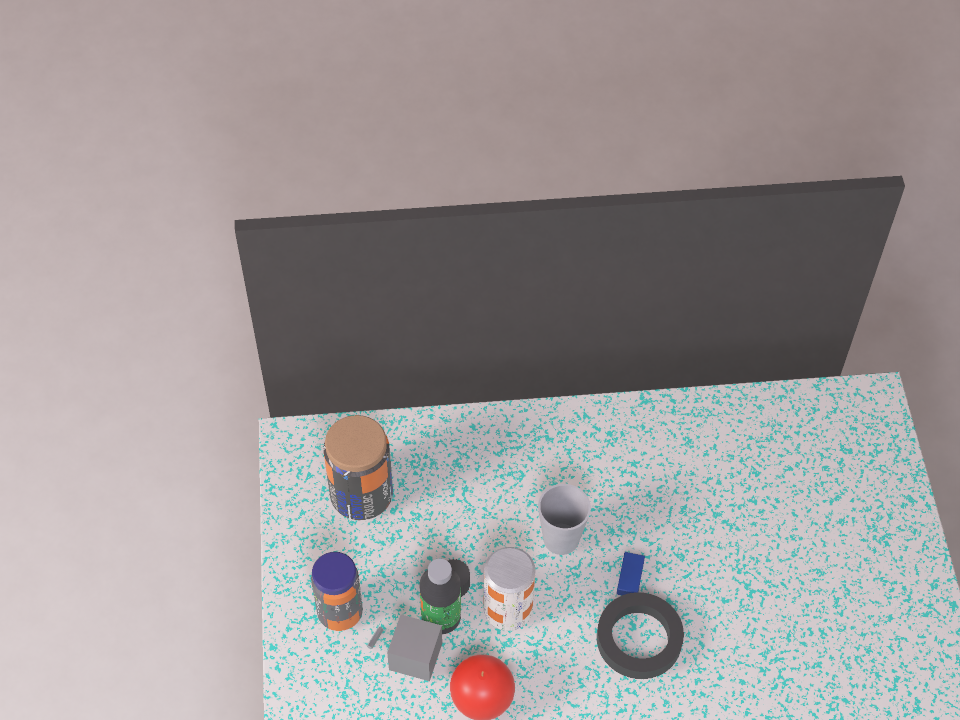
Tell me the distance from the camera to the roll of tape at (630,662). [cm]

Approx. 214 cm

Does the bottle at (441,595) surpass 10 cm in width? Answer yes or no.

No

Give me the depth of the block at (630,573). [cm]

Approx. 222 cm

In this image, is the roll of tape at (630,662) narrower than 20 cm? Answer yes or no.

Yes

To grasp the jar at (337,591), what opening width is needed (cm)?

Approx. 6 cm

Please estimate how far the bottle at (441,595) lies from the jar at (337,591). [cm]

Approx. 13 cm

